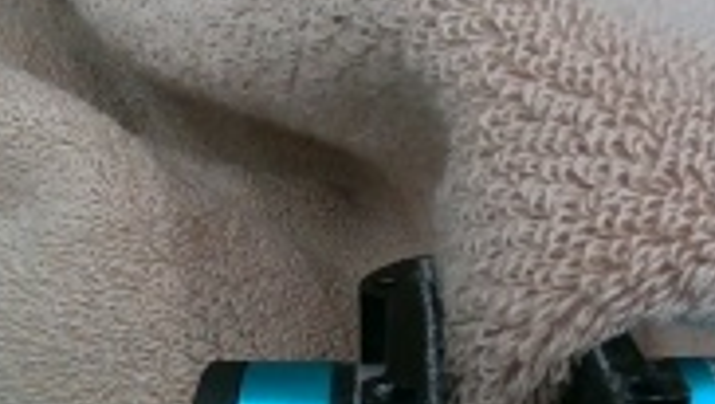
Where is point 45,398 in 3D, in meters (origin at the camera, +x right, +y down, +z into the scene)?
(-0.045, 0.028, 0.121)

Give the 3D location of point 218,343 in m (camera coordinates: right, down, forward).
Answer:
(-0.020, 0.021, 0.124)

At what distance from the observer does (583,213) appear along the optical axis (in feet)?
0.278

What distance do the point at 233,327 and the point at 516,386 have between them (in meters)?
0.052

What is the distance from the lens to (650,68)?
0.091 meters

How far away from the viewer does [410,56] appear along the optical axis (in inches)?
3.76

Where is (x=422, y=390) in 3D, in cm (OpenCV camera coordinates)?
(0.6, 1.8, 7.9)

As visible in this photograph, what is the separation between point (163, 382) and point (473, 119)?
6.0 cm

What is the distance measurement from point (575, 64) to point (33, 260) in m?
0.081

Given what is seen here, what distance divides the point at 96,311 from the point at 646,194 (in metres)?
0.078

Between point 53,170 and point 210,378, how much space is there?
0.196 ft

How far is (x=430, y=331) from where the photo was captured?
3.47 inches

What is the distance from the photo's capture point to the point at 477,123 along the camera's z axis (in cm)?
9.1

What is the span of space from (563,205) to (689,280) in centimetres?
1.5

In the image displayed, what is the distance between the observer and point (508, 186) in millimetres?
88

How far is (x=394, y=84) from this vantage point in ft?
0.324

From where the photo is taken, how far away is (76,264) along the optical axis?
4.93 inches

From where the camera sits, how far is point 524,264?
0.086 m
